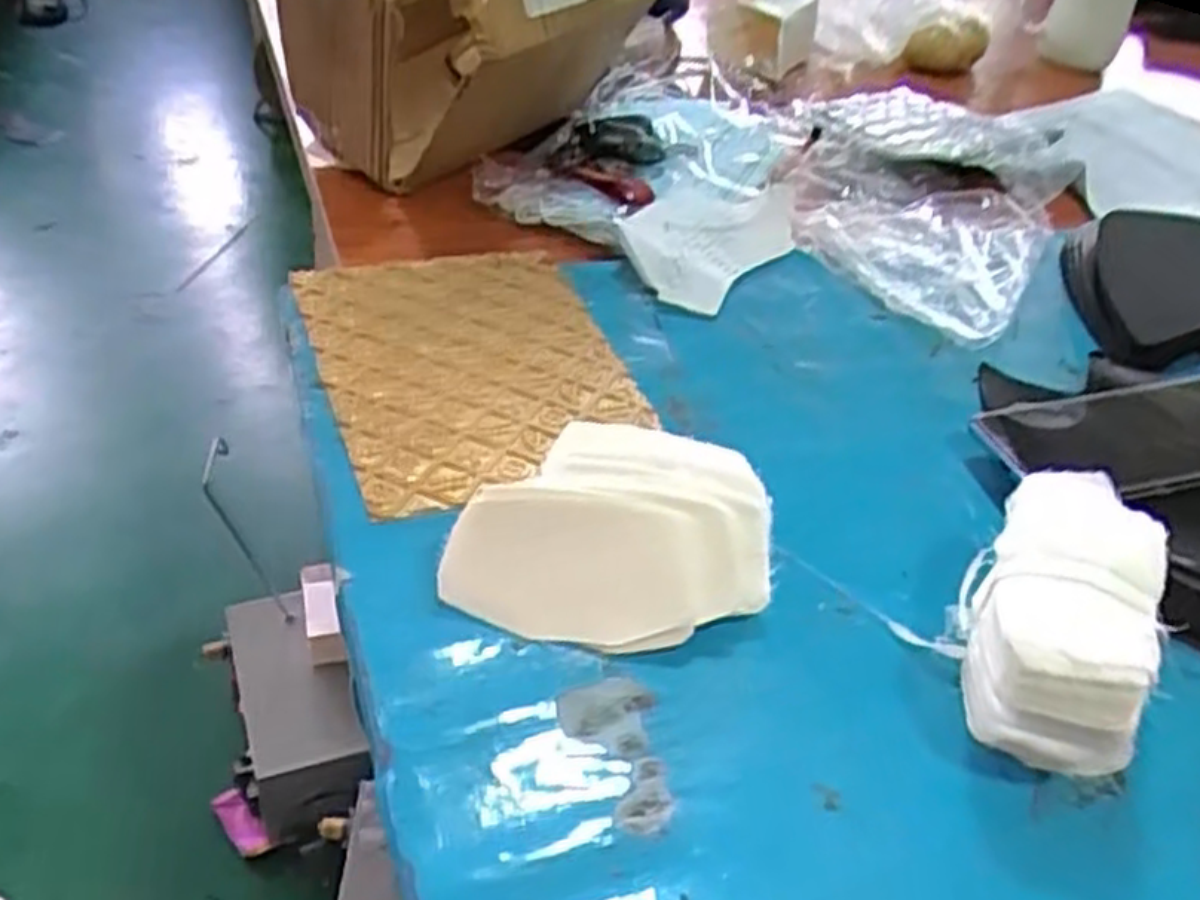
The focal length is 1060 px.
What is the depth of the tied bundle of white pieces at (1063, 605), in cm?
40.0
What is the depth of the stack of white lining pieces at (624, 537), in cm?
43.9
